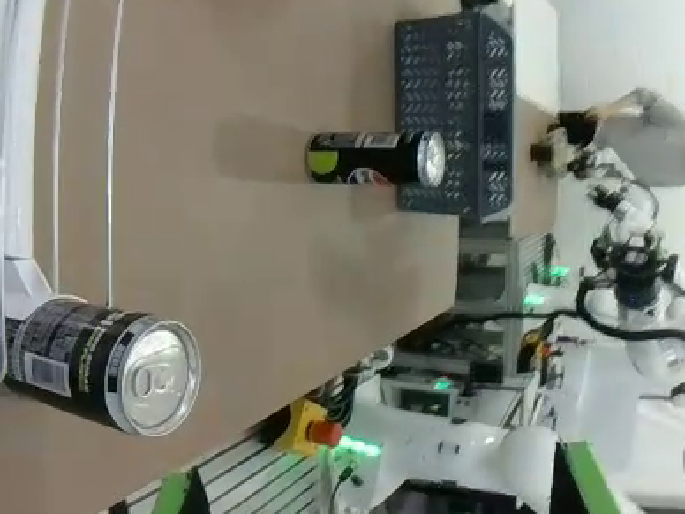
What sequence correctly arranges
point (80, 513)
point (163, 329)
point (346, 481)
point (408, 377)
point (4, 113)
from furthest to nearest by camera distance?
point (408, 377)
point (346, 481)
point (80, 513)
point (4, 113)
point (163, 329)

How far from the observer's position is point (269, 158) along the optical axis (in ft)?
2.025

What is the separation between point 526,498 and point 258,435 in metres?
0.418

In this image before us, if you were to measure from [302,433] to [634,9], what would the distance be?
436.6 centimetres

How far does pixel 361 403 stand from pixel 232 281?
0.590 meters

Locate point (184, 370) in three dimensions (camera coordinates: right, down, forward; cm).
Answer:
(-7.7, 5.4, 29.9)

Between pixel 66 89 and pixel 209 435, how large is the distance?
325 millimetres

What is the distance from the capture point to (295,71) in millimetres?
647

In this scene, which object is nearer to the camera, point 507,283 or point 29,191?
point 29,191

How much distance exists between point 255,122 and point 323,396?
0.568 m

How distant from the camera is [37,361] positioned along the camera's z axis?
0.283 meters

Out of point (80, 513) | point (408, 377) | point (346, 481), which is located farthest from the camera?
point (408, 377)

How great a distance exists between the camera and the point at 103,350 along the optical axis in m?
0.268

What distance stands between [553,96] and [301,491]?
278.1 cm

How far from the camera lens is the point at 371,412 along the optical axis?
42.75 inches

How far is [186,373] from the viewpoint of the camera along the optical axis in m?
0.301

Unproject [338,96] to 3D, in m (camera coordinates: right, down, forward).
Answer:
(-0.006, -0.190, 0.737)

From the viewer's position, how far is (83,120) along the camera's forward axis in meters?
0.407

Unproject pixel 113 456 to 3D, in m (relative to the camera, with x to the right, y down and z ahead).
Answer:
(-0.174, 0.149, 0.446)

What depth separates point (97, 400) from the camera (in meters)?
0.265

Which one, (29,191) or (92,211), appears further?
(92,211)

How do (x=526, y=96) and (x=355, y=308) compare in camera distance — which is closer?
(x=355, y=308)

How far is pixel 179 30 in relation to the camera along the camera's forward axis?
484 millimetres
